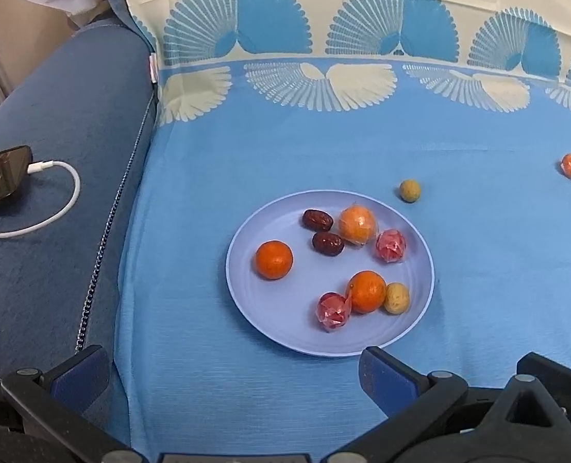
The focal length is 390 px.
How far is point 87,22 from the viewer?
591 millimetres

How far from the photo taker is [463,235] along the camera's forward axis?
40.0 cm

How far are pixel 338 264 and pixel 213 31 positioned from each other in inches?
18.51

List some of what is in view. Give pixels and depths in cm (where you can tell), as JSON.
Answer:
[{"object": "small yellow fruit", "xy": [397, 298], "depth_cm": 32.4}, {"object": "white charging cable", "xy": [77, 185]}, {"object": "patterned cloth-covered backrest", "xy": [351, 16], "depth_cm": 60.5}, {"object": "small yellow-green fruit", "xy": [409, 191], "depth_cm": 43.4}, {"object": "pale blue plate", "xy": [248, 284], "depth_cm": 35.7}]

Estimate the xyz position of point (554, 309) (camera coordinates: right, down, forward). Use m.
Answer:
(0.289, 0.075, 0.326)

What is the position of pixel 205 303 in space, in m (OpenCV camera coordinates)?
(-0.075, 0.068, 0.349)

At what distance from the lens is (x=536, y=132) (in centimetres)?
53.4

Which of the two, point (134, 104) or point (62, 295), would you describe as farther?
point (134, 104)

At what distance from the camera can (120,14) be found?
0.552 metres

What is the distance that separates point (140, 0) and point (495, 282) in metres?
0.674

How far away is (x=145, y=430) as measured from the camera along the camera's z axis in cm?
25.7

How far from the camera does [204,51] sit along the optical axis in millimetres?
609

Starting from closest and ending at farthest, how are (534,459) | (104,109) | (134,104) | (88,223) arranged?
(534,459) → (88,223) → (104,109) → (134,104)

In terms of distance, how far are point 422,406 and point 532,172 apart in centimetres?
52.6

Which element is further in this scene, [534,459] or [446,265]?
[446,265]

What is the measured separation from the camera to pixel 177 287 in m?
0.361

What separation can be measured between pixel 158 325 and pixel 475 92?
0.649 metres

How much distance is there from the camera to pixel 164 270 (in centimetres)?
37.3
